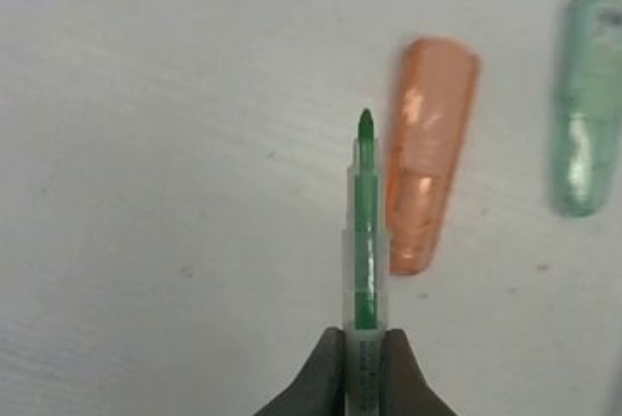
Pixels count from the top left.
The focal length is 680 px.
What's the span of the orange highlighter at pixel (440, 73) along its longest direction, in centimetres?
8.7

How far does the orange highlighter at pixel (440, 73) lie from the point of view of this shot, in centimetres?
24.5

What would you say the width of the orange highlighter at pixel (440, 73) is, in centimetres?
2.6

